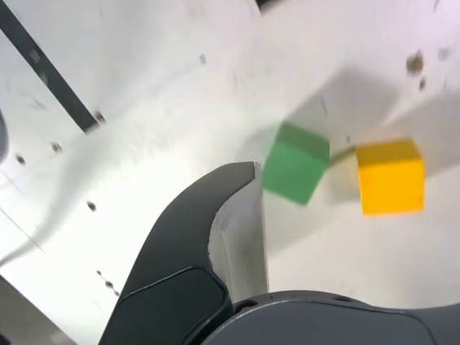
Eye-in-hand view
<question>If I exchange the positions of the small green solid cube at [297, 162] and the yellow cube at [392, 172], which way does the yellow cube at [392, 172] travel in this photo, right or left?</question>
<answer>Left.</answer>
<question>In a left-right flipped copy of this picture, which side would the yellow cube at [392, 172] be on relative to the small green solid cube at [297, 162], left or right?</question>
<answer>Left.</answer>
